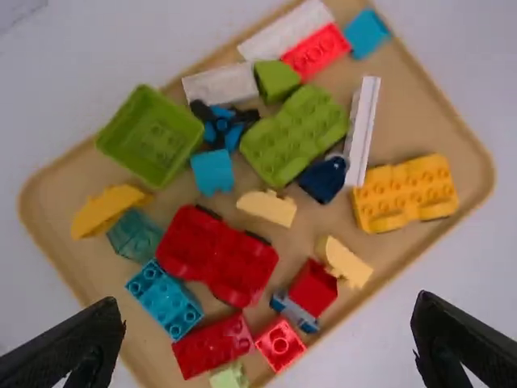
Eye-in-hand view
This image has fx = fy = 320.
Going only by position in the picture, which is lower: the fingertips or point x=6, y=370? point x=6, y=370
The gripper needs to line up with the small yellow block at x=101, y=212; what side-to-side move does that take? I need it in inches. left by 5.2 inches
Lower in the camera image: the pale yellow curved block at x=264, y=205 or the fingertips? the fingertips
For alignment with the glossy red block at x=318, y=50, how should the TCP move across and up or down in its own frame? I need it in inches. right by 2.0 inches and up by 2.6 inches
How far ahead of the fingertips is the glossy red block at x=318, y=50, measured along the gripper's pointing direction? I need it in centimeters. 26.0 centimeters
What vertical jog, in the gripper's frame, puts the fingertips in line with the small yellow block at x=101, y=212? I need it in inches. down by 2.0 inches
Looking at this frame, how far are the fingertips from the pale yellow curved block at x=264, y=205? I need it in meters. 0.169 meters
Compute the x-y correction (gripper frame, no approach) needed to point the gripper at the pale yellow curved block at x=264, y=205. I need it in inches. left by 0.1 inches and down by 1.9 inches
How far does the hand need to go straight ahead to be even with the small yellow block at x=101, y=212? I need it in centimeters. 15.2 centimeters
